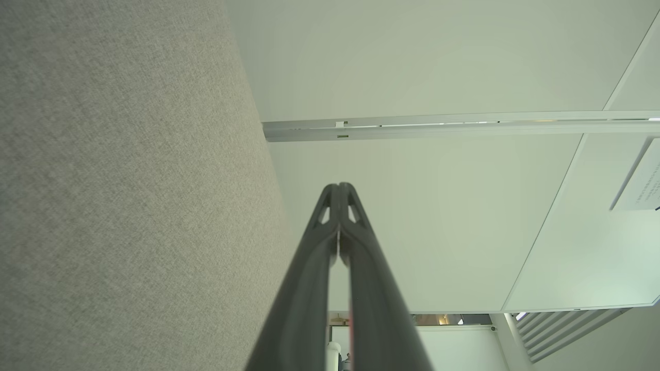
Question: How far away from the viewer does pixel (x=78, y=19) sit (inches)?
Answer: 5.0 in

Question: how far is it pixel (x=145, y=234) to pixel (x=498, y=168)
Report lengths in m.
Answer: 0.873 m

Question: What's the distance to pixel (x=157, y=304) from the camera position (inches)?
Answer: 7.1 in

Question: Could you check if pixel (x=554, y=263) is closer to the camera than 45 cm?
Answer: No

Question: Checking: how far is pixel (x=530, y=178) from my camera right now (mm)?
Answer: 774 mm

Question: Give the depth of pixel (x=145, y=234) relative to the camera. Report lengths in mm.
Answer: 170 mm

